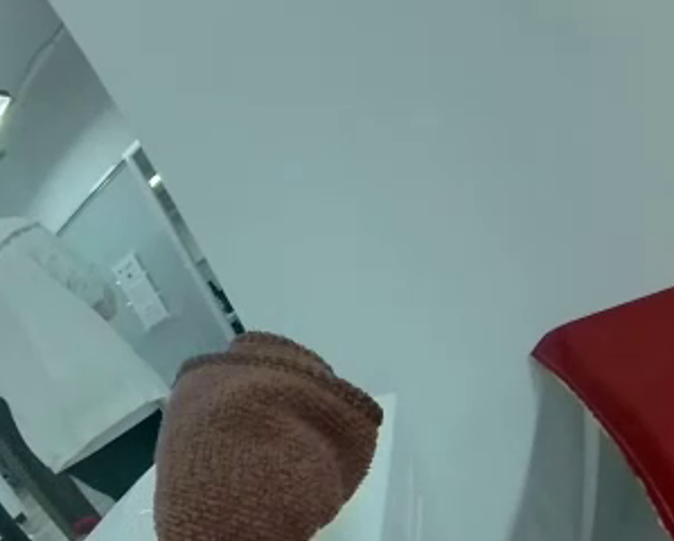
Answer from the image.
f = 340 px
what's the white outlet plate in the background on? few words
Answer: on a light grey panel
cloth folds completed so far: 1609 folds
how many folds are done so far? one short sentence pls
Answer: 1609 folds are done so far.
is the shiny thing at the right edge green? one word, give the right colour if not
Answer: Red
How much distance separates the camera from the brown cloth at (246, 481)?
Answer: 0.06 metres
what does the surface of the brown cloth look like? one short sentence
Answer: It looks fuzzy, like a terry towel.
